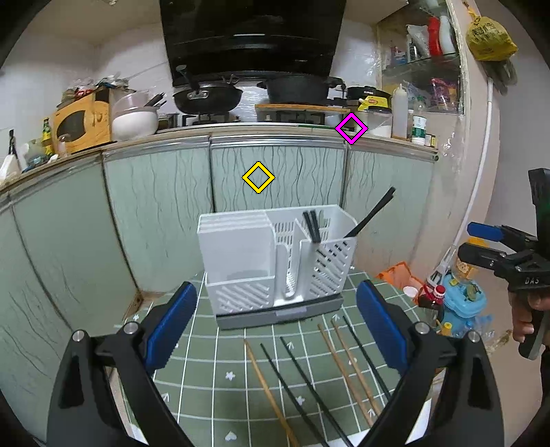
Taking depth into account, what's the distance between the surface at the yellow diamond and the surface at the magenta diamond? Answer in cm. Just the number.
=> 62.2
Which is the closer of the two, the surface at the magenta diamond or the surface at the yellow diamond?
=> surface at the yellow diamond
